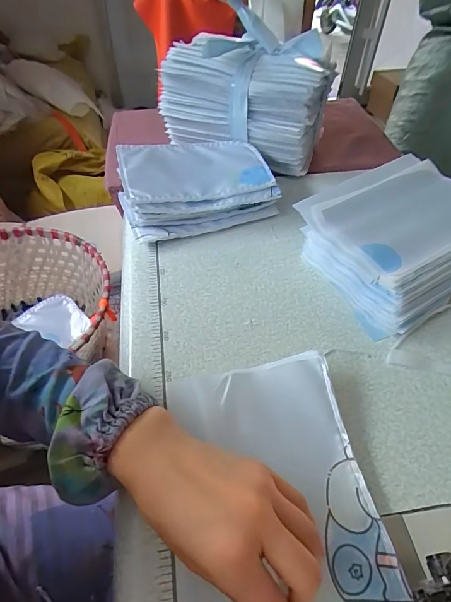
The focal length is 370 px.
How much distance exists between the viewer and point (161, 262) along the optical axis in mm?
491

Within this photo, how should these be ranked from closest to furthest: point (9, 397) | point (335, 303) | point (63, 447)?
1. point (63, 447)
2. point (9, 397)
3. point (335, 303)

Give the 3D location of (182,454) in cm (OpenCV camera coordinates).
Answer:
(-3.0, 10.7, 26.0)

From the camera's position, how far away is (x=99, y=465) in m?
0.259

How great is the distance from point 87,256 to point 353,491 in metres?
0.746

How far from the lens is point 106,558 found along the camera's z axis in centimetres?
43.2

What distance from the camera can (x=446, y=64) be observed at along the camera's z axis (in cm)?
160.9

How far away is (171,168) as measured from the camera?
22.11 inches

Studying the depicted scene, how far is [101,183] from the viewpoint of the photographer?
150.1 cm

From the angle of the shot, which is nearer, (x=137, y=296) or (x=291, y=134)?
(x=137, y=296)

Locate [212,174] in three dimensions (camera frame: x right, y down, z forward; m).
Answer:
(-0.019, -0.182, 0.540)

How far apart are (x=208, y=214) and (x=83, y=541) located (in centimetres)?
43.4

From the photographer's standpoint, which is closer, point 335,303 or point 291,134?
point 335,303

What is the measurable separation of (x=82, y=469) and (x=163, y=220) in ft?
1.100

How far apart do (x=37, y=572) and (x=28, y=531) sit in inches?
1.86

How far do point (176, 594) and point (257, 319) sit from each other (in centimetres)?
26.2

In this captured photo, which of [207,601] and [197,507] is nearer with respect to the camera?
[197,507]

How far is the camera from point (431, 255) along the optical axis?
0.421m

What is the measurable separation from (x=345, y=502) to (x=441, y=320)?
0.244 meters

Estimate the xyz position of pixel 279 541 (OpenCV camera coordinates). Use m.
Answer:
(0.033, 0.144, 0.223)

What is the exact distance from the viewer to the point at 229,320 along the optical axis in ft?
1.419

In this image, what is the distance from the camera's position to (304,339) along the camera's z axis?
0.418 m

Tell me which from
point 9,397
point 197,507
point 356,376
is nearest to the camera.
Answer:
point 197,507
